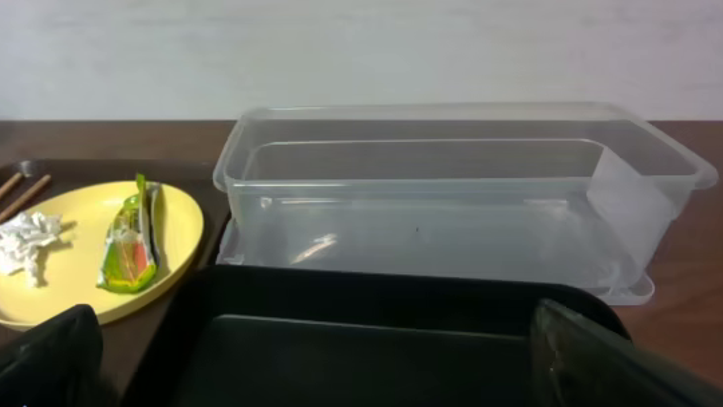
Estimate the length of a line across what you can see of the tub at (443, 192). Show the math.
Actual span ≈ 31.5 cm
Opposite edges: (219, 162), (679, 212)
Span in the image = √((679 - 219)² + (212 - 162)²) = 463 px
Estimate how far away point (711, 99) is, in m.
0.543
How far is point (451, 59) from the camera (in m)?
0.553
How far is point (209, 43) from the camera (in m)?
0.576
